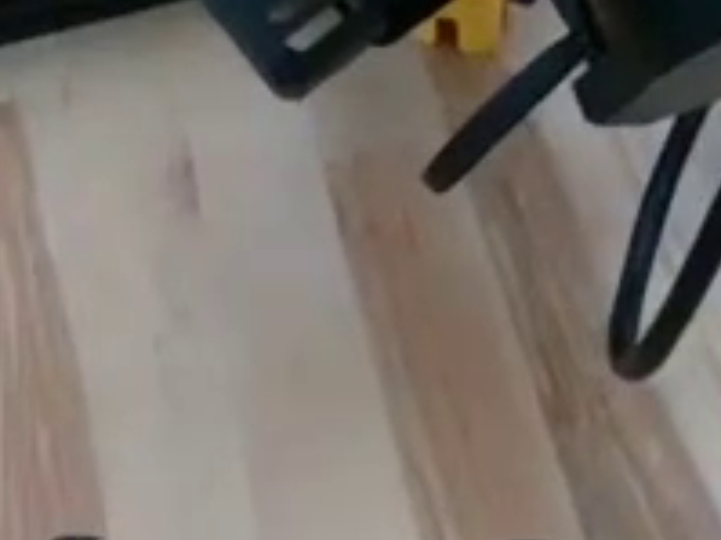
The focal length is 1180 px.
i need the depth for the spot at 563,382
In millimetres, please. Roughly 356 millimetres
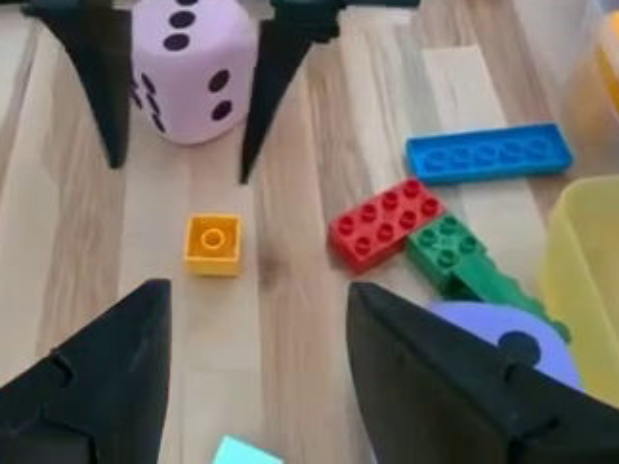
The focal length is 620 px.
i need the depth for the spot at 543,352
In millimetres, please. Roughly 280 millimetres
